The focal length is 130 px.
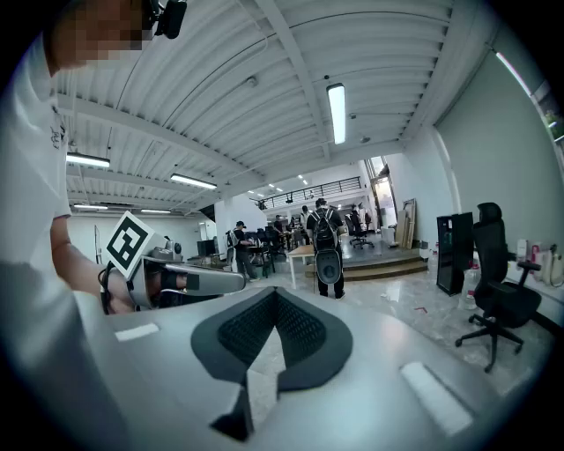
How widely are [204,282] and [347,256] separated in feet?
12.342

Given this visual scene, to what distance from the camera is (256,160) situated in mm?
2908

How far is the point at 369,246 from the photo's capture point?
3852mm

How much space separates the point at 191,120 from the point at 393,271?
4284mm

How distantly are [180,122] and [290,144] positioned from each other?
1990mm

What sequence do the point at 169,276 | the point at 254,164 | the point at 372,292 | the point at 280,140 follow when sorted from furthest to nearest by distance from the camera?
the point at 254,164 > the point at 280,140 > the point at 372,292 > the point at 169,276

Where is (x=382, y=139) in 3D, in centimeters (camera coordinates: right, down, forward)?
(242.4, -199.2, 240.6)

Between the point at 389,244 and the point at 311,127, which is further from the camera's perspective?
the point at 389,244

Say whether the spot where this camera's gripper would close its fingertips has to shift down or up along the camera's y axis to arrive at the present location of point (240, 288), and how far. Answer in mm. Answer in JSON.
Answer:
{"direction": "down", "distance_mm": 36}

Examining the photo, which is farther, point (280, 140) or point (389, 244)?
point (389, 244)

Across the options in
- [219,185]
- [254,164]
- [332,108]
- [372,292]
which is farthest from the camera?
[219,185]

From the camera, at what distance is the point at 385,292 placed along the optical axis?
5.449 ft

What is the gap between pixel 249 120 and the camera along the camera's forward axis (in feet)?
5.586

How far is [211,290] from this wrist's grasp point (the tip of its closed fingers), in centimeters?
9.8

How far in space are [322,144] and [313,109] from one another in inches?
30.42

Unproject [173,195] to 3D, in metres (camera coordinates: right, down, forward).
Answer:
(-3.635, -0.907, 3.709)

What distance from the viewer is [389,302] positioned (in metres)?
1.405

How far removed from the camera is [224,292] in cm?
15.6

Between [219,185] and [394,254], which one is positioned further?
[219,185]

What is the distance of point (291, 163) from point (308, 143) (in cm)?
93.7

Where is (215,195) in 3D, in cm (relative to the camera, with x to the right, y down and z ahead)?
(-234.4, -96.0, 441.0)

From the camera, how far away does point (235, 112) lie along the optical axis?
4.888ft

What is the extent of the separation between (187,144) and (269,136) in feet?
4.601

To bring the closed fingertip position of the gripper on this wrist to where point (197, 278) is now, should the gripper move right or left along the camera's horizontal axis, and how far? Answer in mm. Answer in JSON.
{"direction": "left", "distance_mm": 98}

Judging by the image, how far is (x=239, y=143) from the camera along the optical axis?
2.189 metres

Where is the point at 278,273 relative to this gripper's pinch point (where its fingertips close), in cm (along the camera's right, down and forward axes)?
(-9.1, 145.3, 370.1)

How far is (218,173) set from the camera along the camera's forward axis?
3.121 m
